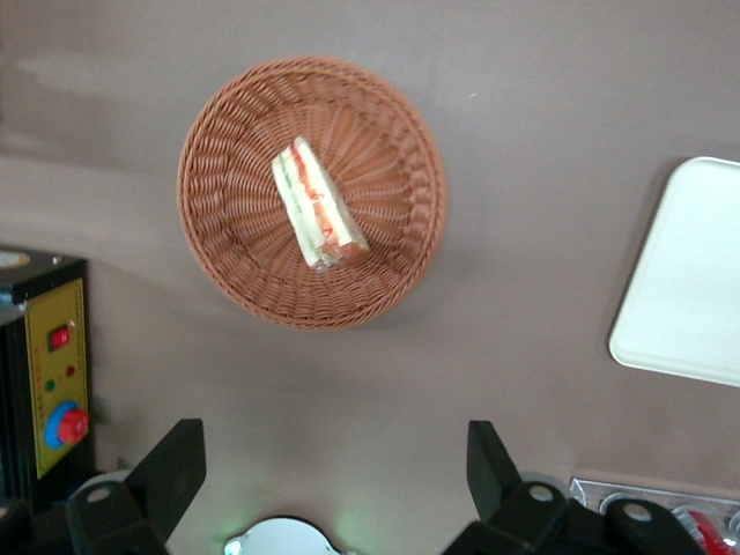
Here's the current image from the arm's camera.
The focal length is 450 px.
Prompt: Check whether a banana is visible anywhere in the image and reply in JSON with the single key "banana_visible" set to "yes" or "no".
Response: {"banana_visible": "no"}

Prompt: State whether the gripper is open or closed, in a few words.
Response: The gripper is open.

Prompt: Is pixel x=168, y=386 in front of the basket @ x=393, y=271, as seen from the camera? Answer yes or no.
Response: No

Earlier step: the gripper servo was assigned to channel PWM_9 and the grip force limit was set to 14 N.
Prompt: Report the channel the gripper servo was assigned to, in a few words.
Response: Channel PWM_9

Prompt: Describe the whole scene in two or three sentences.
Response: A wrapped sandwich lies in a round brown wicker basket on a plain grey surface. A white tray is partly in view on the right, and a black device with a yellow panel and red controls is on the left. Two black gripper fingers reach in from the bottom, with a red and silver item in a clear container at the bottom right.

